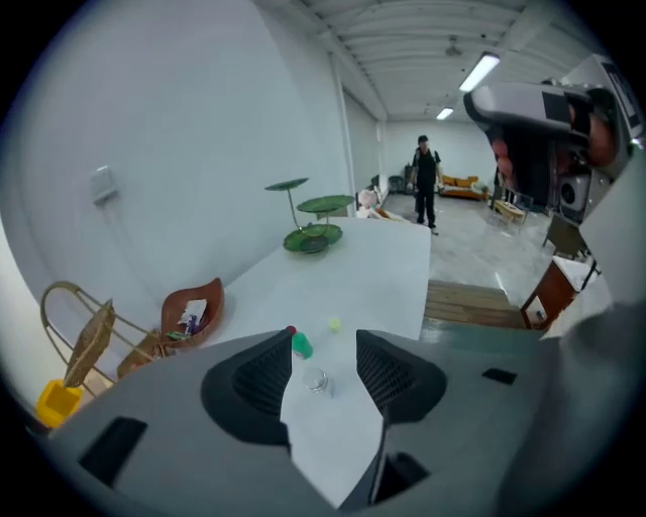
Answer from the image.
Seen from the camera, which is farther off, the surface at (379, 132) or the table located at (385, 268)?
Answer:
the surface at (379, 132)
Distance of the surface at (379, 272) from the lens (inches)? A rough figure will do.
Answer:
around 18 inches
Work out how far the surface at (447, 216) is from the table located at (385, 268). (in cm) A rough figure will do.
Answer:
around 389 centimetres
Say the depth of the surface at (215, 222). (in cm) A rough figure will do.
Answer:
around 54 centimetres
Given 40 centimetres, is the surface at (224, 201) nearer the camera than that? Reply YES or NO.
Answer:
NO
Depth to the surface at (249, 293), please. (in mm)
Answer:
around 457 millimetres
